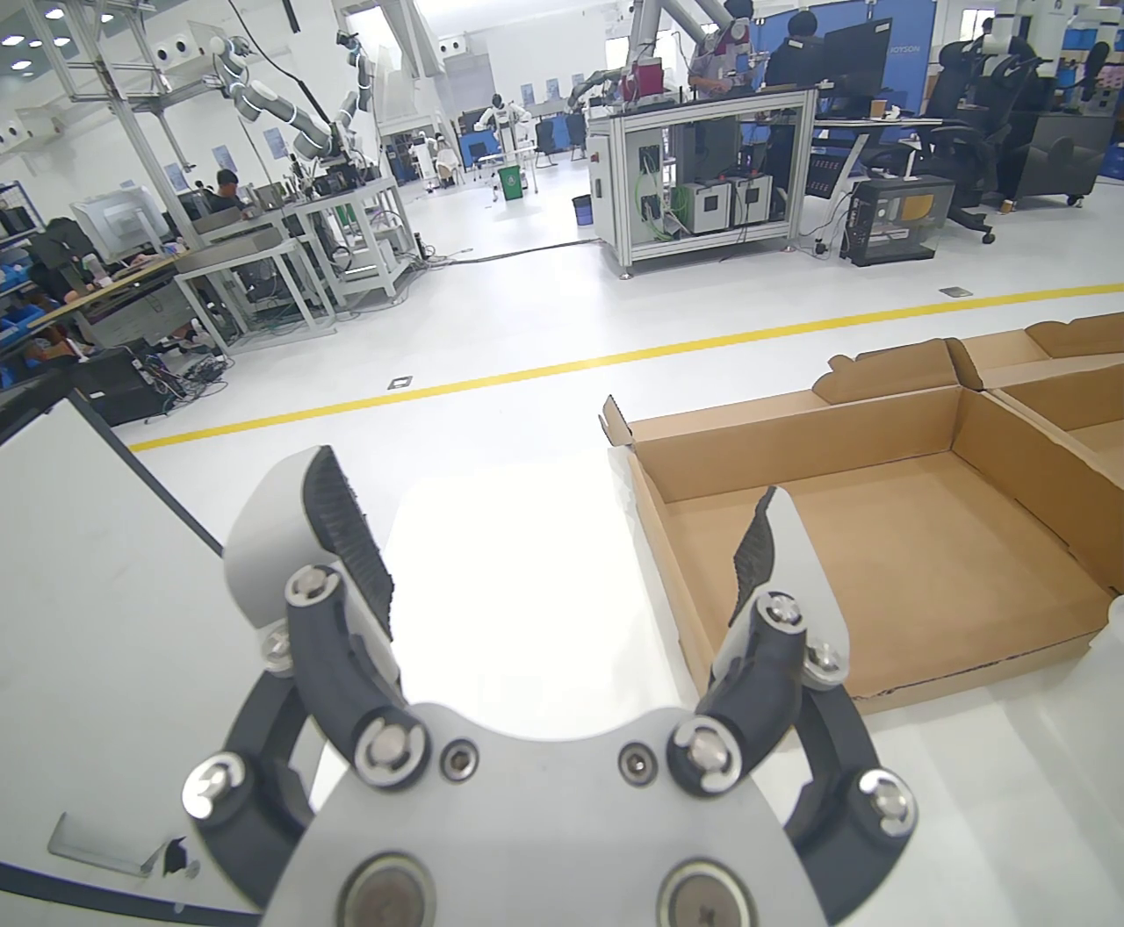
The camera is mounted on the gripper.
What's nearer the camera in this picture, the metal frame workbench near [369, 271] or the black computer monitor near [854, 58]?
black computer monitor
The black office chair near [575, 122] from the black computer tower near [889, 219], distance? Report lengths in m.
5.025
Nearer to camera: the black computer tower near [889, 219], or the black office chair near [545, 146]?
black computer tower
